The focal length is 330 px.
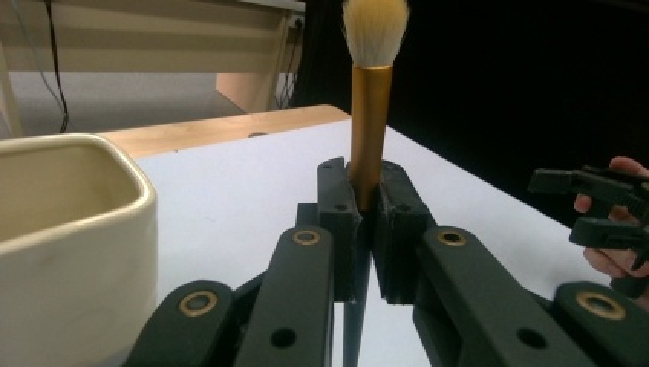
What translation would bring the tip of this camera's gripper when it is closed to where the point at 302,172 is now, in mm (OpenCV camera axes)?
(-39, -17, 317)

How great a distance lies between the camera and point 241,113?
2159 millimetres

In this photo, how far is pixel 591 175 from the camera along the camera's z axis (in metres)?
0.33

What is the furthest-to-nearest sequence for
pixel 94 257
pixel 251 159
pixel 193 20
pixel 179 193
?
1. pixel 193 20
2. pixel 251 159
3. pixel 179 193
4. pixel 94 257

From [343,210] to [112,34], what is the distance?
1.60m

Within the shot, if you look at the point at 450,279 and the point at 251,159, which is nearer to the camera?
the point at 450,279

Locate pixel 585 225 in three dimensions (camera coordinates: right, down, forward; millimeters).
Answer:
(214, 34, 270)

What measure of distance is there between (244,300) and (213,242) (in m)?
0.24

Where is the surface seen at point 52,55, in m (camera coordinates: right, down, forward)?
(-1.000, -0.472, 1.213)

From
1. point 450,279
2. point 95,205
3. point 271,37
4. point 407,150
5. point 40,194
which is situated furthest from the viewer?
point 271,37

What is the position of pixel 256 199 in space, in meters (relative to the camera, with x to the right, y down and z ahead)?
(-0.074, 0.017, 0.359)

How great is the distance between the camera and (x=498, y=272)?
0.06m

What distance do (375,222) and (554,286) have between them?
0.38 metres

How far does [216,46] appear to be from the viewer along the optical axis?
63.42 inches

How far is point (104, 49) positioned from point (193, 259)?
1.43 m

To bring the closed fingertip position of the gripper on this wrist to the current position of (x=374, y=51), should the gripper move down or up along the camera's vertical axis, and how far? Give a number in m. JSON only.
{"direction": "up", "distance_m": 0.033}

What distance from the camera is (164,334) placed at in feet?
0.17

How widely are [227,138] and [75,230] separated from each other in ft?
1.22

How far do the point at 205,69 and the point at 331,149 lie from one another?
139.5 centimetres

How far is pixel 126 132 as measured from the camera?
0.44 m

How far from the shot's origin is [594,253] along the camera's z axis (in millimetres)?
340

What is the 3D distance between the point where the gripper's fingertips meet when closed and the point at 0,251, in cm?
12.9

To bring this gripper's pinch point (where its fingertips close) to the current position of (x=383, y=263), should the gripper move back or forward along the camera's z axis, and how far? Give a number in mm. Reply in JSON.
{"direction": "back", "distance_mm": 28}

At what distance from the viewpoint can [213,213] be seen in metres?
0.32

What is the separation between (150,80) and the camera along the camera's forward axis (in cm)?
222.4

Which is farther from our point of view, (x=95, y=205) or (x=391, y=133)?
(x=391, y=133)
